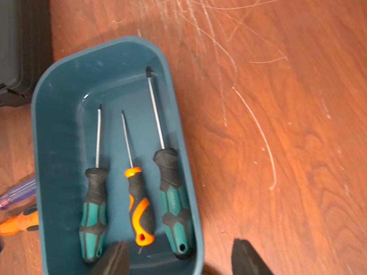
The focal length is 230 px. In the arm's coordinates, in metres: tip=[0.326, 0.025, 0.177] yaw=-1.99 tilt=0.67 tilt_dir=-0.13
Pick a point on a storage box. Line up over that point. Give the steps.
Storage box: pixel (37, 137)
Going straight down, the gripper lands at: (218, 202)
Gap right in the picture: about -0.193 m
Gap up in the picture: about 0.064 m
Picture right, in the arm's axes = (cos(yaw), sin(yaw)) = (cos(-1.99), sin(-1.99)) = (-0.407, -0.913)
Picture up, in the arm's axes = (-sin(yaw), cos(yaw)) = (0.913, -0.407)
Move = gap right * picture right + gap up * picture up = -0.193 * (-0.407, -0.913) + 0.064 * (0.913, -0.407) = (0.137, 0.150) m
Goal = tip + move = (0.326, 0.025) + (0.137, 0.150) = (0.463, 0.175) m
Distance to move = sqrt(0.137^2 + 0.150^2) = 0.203 m
Already lined up (within 0.02 m)? 0.203 >= 0.02, so no
